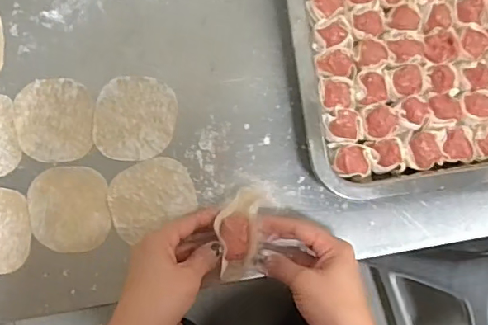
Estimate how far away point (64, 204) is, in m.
0.491
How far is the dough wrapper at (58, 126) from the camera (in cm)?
49.6
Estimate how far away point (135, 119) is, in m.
0.495
